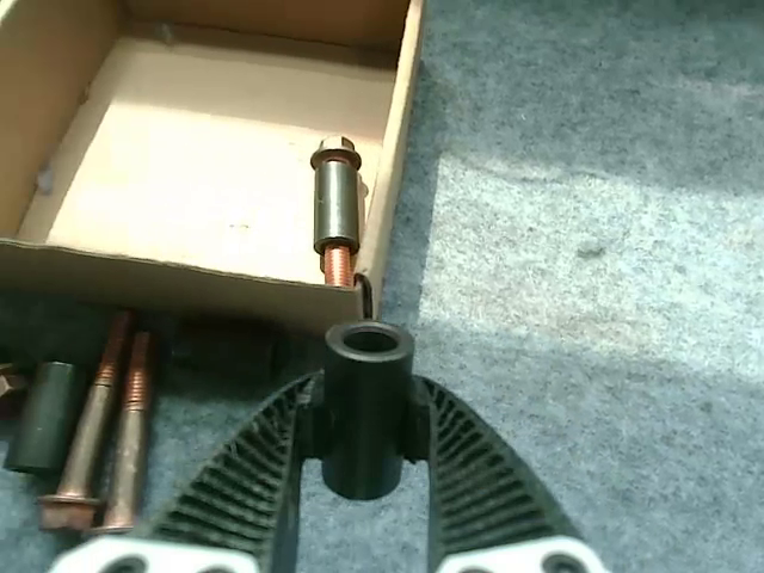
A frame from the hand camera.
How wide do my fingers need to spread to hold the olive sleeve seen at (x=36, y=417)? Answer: Close to 1.7 cm.
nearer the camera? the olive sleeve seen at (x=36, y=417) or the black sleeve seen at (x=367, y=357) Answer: The nearer one is the black sleeve.
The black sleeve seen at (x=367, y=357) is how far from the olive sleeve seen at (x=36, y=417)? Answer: My estimate is 13.2 cm.
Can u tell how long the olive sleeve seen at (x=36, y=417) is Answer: I make the olive sleeve seen at (x=36, y=417) about 3.5 cm.
